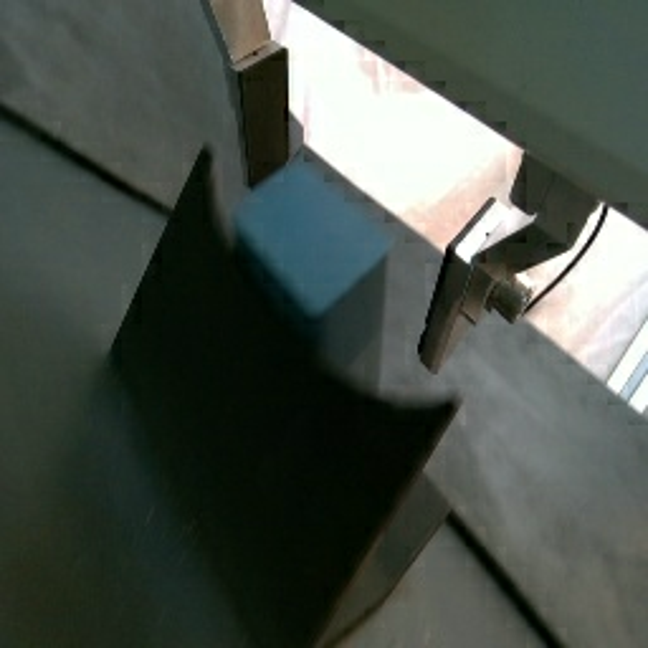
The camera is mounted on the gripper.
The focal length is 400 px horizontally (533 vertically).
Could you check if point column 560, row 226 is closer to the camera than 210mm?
yes

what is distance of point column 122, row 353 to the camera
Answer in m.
about 0.161m

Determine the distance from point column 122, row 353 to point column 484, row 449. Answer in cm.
about 28.1cm

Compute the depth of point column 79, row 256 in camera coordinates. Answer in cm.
about 20.7cm

